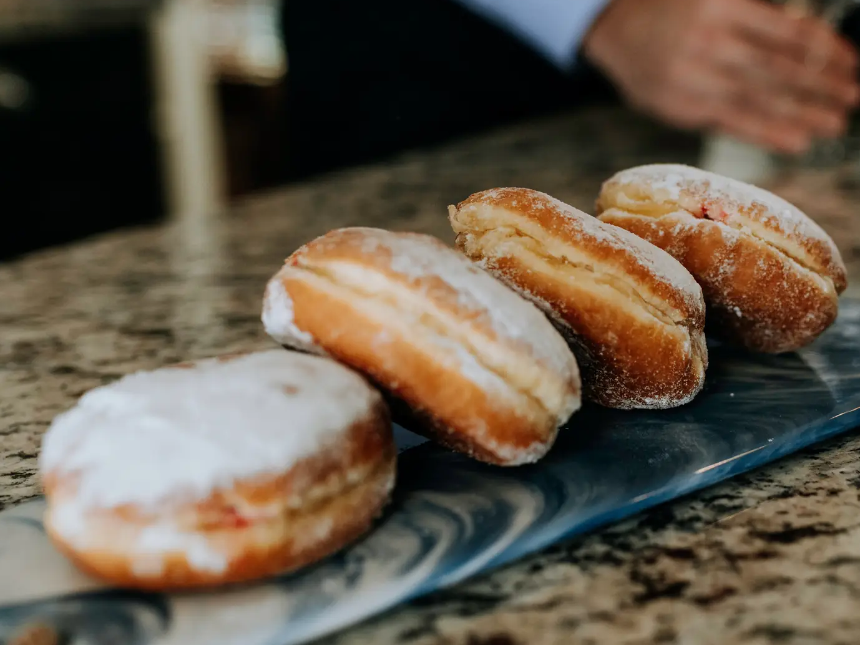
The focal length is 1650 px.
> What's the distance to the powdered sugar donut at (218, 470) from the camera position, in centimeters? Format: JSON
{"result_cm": 40.0}
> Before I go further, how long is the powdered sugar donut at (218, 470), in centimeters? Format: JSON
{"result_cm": 8.7}
